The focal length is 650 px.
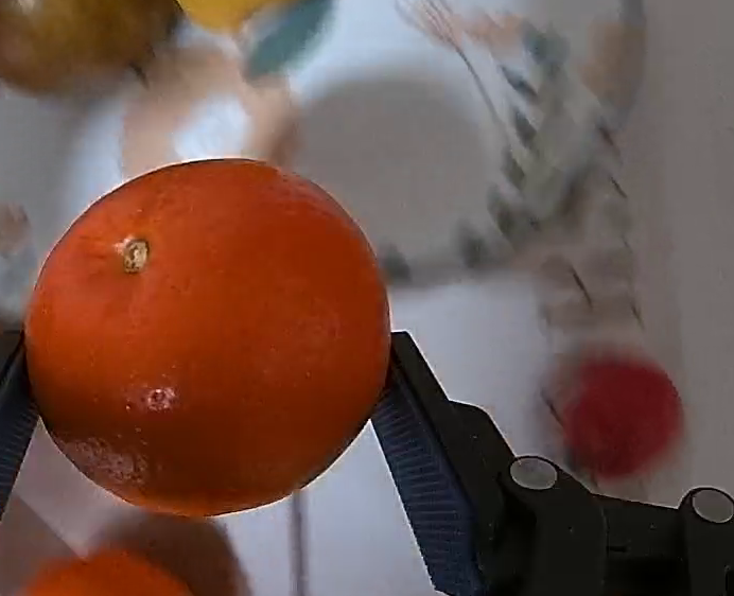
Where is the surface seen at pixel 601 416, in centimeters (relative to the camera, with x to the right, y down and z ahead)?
(5.9, 3.0, 15.3)

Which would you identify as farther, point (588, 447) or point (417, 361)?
point (588, 447)

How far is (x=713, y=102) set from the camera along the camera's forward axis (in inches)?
6.58

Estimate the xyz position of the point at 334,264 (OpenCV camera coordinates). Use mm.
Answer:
(-5, -5, 97)

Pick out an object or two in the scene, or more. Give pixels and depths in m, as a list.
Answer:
- plate [579, 134]: 0.150 m

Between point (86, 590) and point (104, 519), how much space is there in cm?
4.6

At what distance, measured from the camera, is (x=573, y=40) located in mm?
159

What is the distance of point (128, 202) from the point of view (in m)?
0.099

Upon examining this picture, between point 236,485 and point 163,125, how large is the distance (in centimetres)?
14.2

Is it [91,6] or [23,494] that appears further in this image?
[23,494]

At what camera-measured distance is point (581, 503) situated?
7.9 cm

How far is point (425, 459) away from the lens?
9.3 cm

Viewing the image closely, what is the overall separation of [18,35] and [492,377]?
0.545ft

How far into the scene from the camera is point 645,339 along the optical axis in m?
0.172

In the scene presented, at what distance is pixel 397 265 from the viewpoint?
0.522 feet

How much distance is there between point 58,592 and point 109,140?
149 mm

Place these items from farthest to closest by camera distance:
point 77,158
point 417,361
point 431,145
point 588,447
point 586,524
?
point 77,158 > point 431,145 > point 588,447 > point 417,361 > point 586,524

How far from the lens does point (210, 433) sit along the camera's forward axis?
87 millimetres
